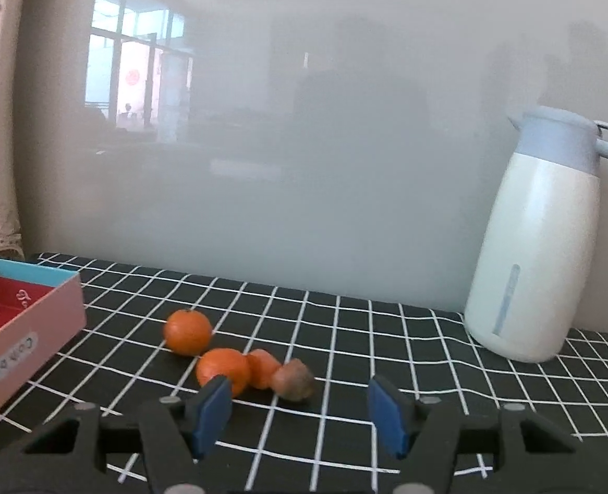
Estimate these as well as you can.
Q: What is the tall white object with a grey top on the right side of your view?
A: A thermos jug
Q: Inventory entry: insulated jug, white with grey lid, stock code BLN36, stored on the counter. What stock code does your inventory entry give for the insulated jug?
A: The stock code for the insulated jug is BLN36.
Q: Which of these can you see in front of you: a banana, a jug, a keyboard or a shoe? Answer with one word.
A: Jug
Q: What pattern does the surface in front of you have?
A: White grid lines on black
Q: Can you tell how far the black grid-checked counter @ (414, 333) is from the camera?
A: Approximately 39 centimeters
